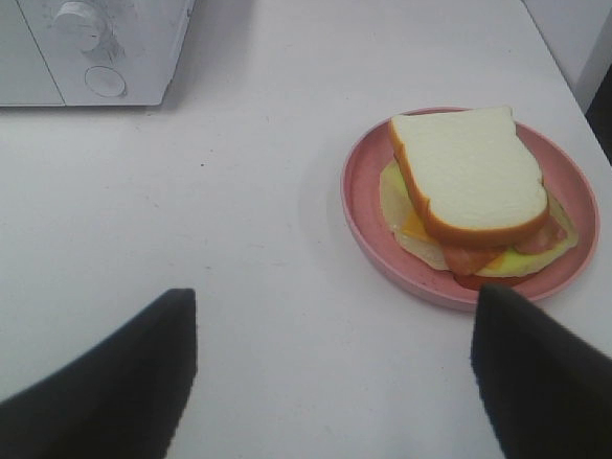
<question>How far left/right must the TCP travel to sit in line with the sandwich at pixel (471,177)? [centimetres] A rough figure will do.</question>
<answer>11 centimetres right or so.</answer>
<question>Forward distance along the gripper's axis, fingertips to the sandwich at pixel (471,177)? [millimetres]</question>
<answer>280 millimetres or so.</answer>
